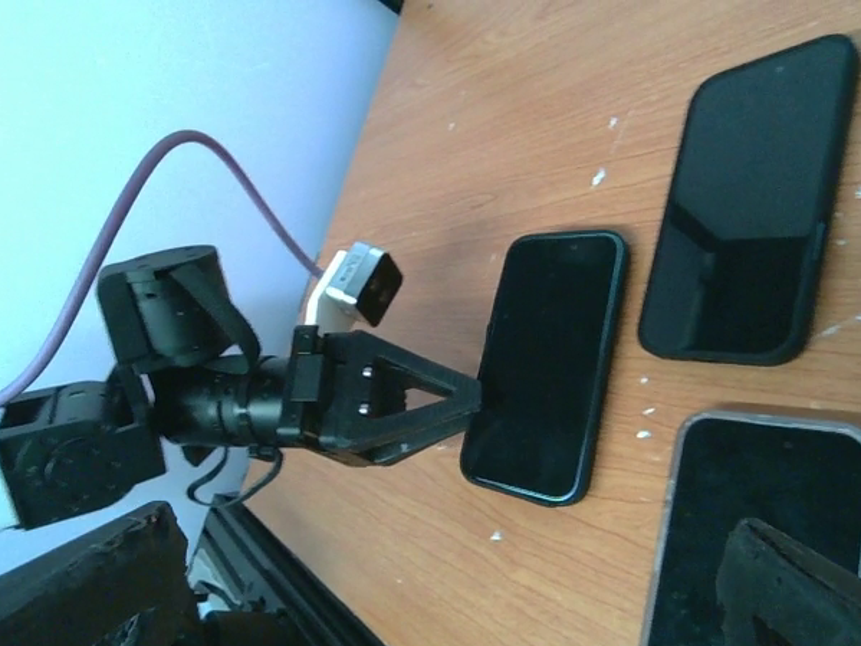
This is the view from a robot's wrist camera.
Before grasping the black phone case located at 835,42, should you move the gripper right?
yes
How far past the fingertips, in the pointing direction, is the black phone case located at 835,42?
Roughly 207 mm ahead of the tips.
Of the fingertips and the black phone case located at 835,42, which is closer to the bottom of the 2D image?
The fingertips are closer to the bottom edge than the black phone case located at 835,42.
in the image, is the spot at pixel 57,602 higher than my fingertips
No.
